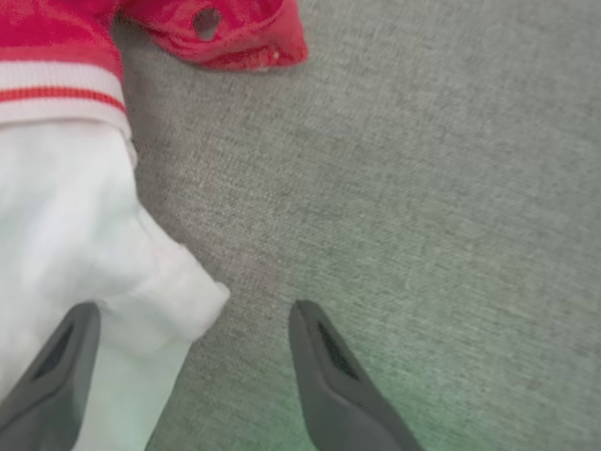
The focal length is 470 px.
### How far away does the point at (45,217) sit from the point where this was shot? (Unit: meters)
0.082 meters

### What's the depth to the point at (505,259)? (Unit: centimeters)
13.7 centimeters

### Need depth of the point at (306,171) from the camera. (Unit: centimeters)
13.4 centimeters

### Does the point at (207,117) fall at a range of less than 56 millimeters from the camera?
No

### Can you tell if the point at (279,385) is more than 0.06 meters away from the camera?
Yes

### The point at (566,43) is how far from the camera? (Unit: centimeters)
16.0 centimeters

